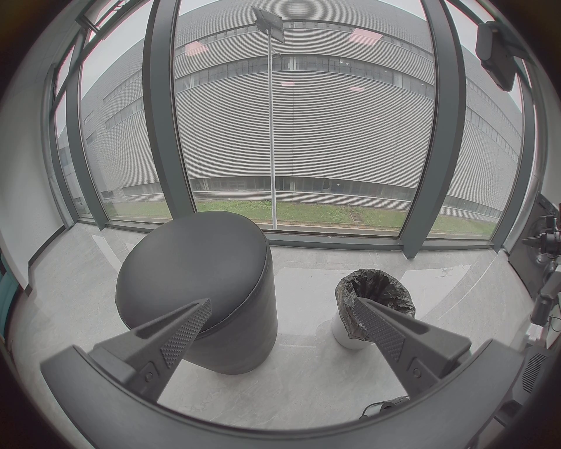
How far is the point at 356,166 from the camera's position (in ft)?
2.309

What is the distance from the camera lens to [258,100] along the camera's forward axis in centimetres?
58.5

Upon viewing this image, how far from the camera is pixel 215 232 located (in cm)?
28.2

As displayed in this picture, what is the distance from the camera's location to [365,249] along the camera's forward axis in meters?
0.864

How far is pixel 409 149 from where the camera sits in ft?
1.969

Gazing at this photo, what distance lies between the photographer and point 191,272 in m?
0.198

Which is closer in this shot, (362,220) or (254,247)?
(254,247)

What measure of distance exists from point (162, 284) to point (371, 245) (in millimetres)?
993

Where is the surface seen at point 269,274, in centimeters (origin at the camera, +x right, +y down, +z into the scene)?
(-1.9, 8.1, 24.4)

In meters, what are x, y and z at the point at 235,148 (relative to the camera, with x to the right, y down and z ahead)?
(-0.233, -0.401, 0.719)

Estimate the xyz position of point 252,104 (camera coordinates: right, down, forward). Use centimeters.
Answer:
(-13.5, -57.5, 59.6)

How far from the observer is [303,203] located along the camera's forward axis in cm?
85.2

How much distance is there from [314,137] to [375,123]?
1.047ft

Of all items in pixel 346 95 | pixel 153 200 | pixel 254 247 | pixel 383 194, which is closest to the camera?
pixel 254 247

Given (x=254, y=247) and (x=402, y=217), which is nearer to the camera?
(x=254, y=247)

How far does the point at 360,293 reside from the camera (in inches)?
17.63

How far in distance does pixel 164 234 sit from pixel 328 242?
31.82 inches

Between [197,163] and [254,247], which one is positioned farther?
[197,163]

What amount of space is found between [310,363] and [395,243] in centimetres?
85.9

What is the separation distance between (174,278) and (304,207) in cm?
76.1

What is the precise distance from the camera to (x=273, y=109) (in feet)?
1.982

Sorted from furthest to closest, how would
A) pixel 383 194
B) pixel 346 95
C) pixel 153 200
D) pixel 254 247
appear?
pixel 153 200, pixel 383 194, pixel 346 95, pixel 254 247

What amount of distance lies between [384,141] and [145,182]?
5.091ft
